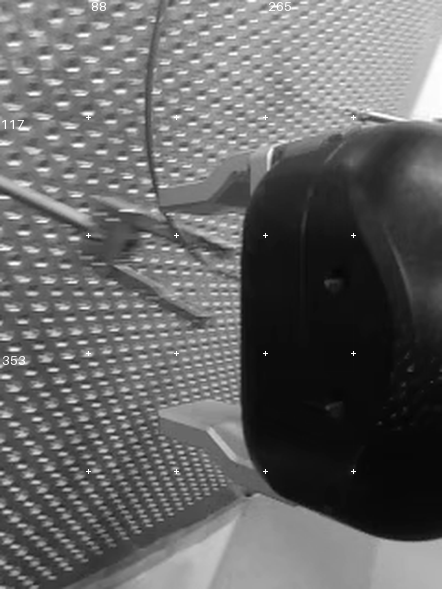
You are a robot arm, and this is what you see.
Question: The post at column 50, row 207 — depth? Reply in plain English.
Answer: Looks like 250 millimetres.

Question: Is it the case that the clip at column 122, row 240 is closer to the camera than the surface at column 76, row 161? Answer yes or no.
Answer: yes

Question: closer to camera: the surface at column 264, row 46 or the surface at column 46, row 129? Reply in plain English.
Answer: The closer one is the surface at column 46, row 129.

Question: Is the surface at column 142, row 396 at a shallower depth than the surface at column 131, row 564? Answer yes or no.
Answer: yes

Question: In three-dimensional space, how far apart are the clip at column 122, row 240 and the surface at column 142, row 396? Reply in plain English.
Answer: I'd say 310 millimetres.

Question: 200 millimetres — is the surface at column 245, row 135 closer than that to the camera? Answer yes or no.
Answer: no

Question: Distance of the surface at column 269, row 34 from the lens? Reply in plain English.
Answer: I'd say 453 millimetres.

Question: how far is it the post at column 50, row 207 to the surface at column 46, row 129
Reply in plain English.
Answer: Looks like 94 millimetres.

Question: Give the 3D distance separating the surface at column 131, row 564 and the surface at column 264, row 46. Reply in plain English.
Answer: I'd say 555 millimetres.

